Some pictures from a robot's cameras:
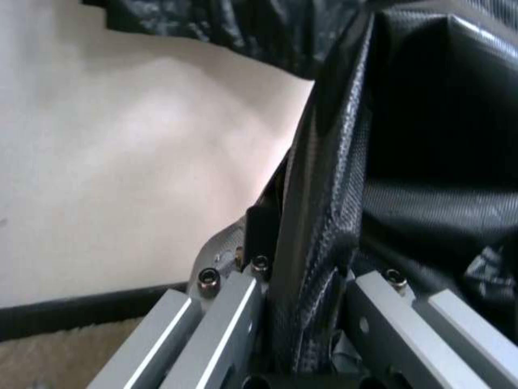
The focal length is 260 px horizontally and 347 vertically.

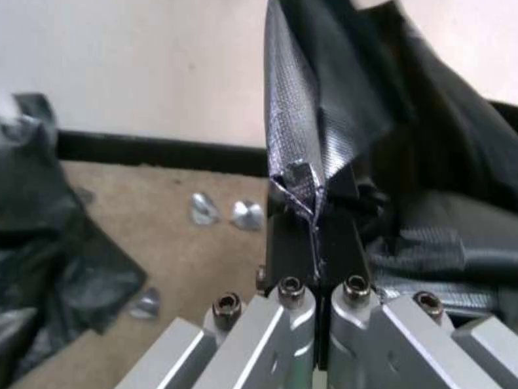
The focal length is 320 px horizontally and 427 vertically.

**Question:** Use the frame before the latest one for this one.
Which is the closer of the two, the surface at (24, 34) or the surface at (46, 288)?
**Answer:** The surface at (24, 34)

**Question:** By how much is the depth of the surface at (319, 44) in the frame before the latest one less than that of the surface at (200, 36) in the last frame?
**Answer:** 10.2 inches

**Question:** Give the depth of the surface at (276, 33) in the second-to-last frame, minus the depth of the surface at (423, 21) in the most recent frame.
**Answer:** -9.4 inches

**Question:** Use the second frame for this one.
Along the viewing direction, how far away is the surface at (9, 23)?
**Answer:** 20.5 inches

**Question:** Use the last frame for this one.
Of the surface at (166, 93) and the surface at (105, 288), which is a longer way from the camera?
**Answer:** The surface at (166, 93)

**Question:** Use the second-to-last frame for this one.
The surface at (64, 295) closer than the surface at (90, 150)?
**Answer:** Nope

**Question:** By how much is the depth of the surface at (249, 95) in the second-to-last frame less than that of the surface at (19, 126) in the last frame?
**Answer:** 10.3 inches

